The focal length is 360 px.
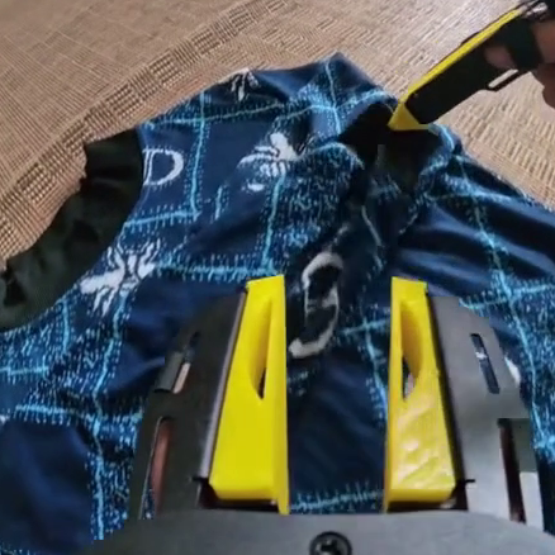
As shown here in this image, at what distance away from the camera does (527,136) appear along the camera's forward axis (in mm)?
291

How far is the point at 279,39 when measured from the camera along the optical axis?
36.7 centimetres

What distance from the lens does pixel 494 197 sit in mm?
253

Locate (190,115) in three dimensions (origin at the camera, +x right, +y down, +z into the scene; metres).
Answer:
(-0.089, -0.156, 0.328)

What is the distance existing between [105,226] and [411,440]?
11.38 inches

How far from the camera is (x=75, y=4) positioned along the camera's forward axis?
0.483m

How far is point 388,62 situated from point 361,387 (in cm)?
34.0

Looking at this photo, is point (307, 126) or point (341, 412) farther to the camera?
point (307, 126)

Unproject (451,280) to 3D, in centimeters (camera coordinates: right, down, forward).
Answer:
(12.5, 0.2, 23.6)

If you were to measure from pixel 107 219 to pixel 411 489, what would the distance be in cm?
29.9

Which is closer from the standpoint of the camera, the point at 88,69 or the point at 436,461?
the point at 436,461

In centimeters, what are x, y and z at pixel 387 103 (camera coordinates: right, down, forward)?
(9.4, -15.7, 28.7)

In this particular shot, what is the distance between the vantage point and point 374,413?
0.690 ft

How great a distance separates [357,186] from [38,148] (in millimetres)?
346

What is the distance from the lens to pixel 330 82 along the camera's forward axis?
1.044 ft

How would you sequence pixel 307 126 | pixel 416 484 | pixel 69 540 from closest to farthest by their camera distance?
1. pixel 416 484
2. pixel 69 540
3. pixel 307 126

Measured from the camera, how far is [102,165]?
1.008 ft

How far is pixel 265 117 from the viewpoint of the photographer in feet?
1.036

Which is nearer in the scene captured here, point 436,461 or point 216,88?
point 436,461

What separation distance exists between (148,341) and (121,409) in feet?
0.159

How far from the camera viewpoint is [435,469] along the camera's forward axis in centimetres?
6.0

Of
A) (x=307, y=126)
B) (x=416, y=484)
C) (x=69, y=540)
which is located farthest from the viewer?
(x=307, y=126)

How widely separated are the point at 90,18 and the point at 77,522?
64.8 cm
